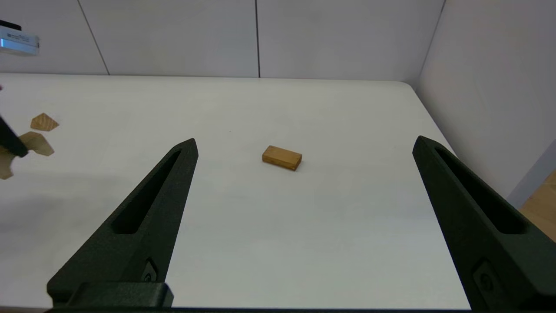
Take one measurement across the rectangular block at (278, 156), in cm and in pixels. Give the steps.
Real size ≈ 6.2 cm
Opposite edges: (263, 152), (300, 163)
Size in pixels = √((300 - 263)² + (163 - 152)²) = 39 px
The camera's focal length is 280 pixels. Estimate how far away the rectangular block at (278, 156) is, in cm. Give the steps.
Depth = focal length × real size / size in pixels = 280 × 6.2 / 39 = 44.5 cm
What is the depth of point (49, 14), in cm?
63.8
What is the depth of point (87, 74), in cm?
73.4
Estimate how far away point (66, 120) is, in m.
0.57
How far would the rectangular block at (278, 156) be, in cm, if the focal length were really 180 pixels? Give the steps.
Depth = focal length × real size / size in pixels = 180 × 6.2 / 39 = 28.6 cm
